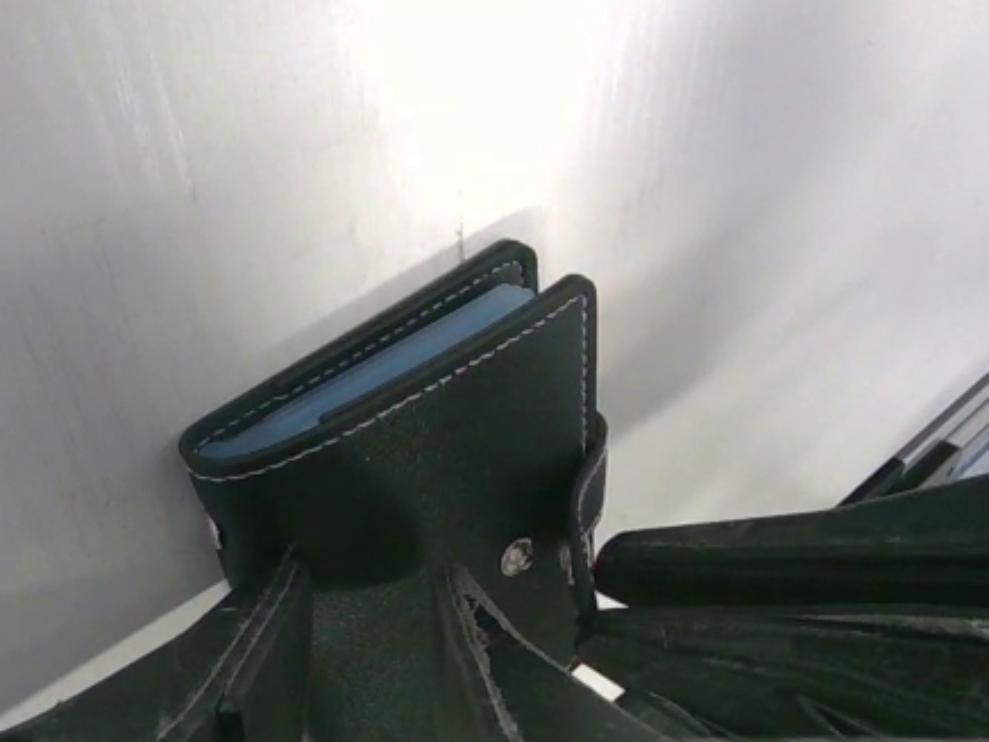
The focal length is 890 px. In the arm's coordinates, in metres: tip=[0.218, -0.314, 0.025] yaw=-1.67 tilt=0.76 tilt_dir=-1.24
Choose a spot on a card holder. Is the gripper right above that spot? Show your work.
Card holder: pixel (466, 461)
Going straight down, the gripper lands at: (349, 557)
Offset right in the image ≈ 0.024 m
Offset up in the image ≈ 0.010 m
Image right, in the arm's axes = (cos(yaw), sin(yaw)) = (cos(-1.67), sin(-1.67)) = (-0.099, -0.995)
Image up, in the arm's axes = (-sin(yaw), cos(yaw)) = (0.995, -0.099)
Move = offset right × image right + offset up × image up = 0.024 × (-0.099, -0.995) + 0.010 × (0.995, -0.099) = (0.008, -0.025) m
Target = tip + move = (0.218, -0.314) + (0.008, -0.025) = (0.226, -0.339) m
Length of the move = √(0.008² + (-0.025)²) = 0.026 m
Lined up (within 0.02 m)? 0.026 ≥ 0.02, so no
